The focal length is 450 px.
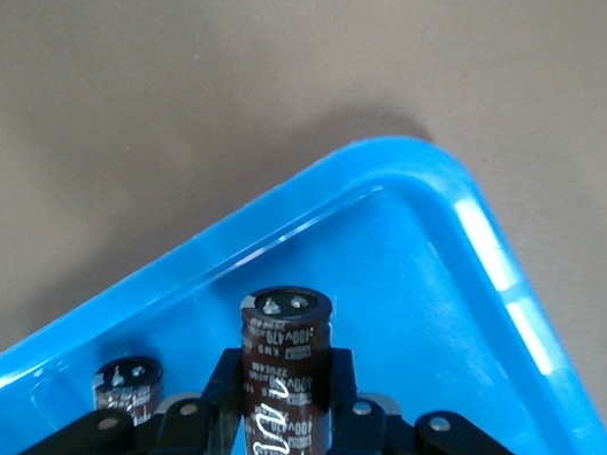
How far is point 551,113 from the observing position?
6.89 inches

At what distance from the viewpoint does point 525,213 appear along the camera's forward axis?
7.38 inches

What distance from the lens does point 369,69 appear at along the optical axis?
0.177 m

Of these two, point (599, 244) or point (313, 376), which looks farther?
point (599, 244)

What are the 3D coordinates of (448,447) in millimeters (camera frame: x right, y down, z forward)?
(33, 50, 100)

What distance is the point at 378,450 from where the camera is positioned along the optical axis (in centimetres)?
9.6

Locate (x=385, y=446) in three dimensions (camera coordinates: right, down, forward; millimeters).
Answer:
(19, 52, 105)

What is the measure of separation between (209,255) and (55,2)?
0.122m

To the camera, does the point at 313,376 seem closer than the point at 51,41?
Yes

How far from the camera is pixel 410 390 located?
0.213 metres

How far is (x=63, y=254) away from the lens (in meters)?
0.213

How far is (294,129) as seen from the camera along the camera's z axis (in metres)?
0.186

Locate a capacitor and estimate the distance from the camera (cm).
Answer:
(284,395), 13.7 cm

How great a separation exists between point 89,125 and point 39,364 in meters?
0.103

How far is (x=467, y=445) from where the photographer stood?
0.101 meters

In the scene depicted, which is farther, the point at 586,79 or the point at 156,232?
the point at 156,232

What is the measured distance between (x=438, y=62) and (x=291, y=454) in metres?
0.152
